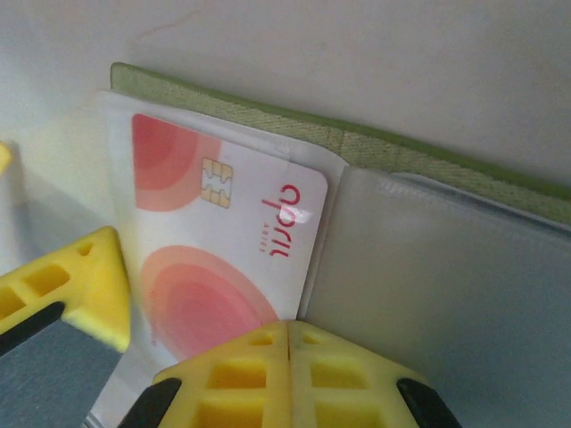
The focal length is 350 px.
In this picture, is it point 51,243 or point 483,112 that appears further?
point 51,243

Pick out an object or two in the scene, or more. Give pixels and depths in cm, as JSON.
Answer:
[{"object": "pale credit card", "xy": [223, 241], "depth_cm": 9.8}, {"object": "card holder", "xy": [268, 111], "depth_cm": 8.0}]

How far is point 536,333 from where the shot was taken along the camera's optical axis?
0.214ft

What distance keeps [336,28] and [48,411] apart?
0.419ft

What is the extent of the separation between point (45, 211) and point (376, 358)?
17.9 centimetres

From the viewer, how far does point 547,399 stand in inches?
2.67

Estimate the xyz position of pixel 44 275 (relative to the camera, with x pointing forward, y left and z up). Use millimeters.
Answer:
(105, 73, -19)

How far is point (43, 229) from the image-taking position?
187 mm

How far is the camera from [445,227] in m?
0.069

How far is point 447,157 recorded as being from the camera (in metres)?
0.065

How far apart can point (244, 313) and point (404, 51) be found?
7.9cm

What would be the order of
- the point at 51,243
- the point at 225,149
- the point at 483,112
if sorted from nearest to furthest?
1. the point at 483,112
2. the point at 225,149
3. the point at 51,243

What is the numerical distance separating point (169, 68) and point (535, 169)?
90 millimetres

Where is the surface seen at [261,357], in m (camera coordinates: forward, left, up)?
(0.072, 0.005, -0.029)

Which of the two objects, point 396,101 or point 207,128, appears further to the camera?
point 207,128

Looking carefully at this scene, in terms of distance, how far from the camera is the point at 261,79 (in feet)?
0.270

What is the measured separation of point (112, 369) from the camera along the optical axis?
11.8cm

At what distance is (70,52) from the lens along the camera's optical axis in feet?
0.399
